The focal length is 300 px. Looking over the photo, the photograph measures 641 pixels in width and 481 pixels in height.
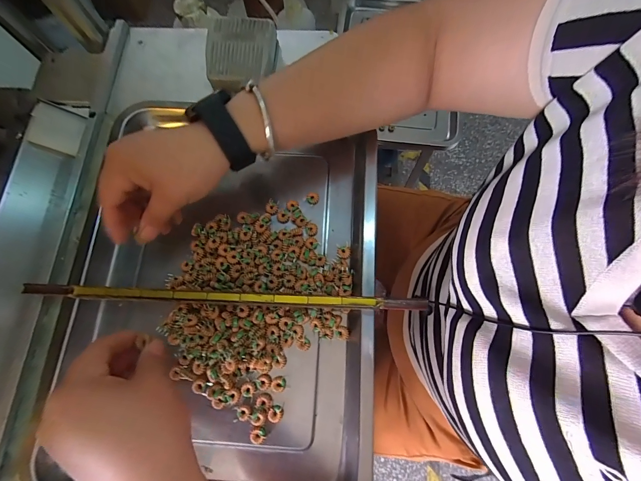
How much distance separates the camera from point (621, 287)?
0.511 feet

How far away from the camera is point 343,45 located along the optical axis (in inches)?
10.09

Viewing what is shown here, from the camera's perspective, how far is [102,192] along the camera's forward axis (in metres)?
0.235

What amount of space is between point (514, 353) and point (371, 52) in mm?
256

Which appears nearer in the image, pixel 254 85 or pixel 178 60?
pixel 254 85

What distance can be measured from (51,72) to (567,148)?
0.563 metres

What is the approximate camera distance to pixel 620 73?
0.161 meters

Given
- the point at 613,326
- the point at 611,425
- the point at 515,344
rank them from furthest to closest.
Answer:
the point at 515,344, the point at 613,326, the point at 611,425

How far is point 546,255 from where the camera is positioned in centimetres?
17.9

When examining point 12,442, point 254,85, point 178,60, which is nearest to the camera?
point 254,85

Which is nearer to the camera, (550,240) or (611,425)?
(611,425)

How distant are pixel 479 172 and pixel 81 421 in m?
1.394

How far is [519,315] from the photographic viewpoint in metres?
0.184

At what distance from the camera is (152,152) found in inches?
8.82

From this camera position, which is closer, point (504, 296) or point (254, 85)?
point (504, 296)

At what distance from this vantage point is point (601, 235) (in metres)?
0.160

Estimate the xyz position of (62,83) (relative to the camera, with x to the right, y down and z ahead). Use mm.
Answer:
(-326, -198, 380)

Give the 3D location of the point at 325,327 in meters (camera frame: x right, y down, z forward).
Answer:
(0.005, 0.082, 0.287)

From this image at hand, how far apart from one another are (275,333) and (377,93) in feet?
0.791

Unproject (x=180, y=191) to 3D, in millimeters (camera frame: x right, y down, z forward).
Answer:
(-109, -38, 236)

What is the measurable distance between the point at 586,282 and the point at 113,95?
49.8cm

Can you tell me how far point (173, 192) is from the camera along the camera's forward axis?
0.771 ft

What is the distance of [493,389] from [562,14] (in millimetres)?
224
